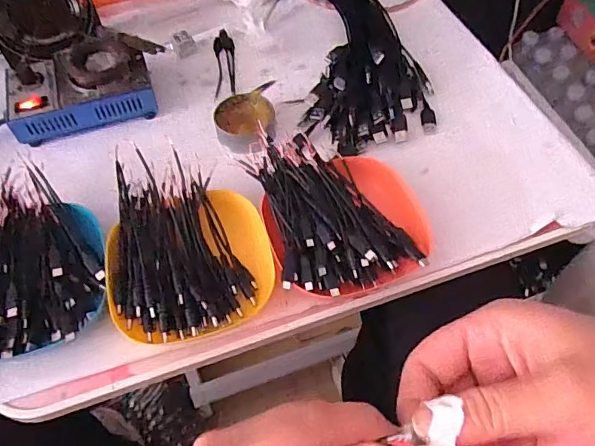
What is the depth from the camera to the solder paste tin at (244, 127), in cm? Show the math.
Edge pixels: (213, 121), (275, 121)
Real size across the line of sight ≈ 6.8 cm
Apparent size = 275 − 213 = 62 px
Focal length ≈ 500 px
Distance from the camera = focal length × real size / apparent size = 500 × 6.8 / 62 = 54.8 cm
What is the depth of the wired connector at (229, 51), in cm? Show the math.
Edge pixels: (224, 28), (215, 98)
Real size across the line of sight ≈ 8.7 cm
Apparent size = √((224 − 215)² + (98 − 28)²) = 71 px
Distance from the camera = focal length × real size / apparent size = 500 × 8.7 / 71 = 61.3 cm
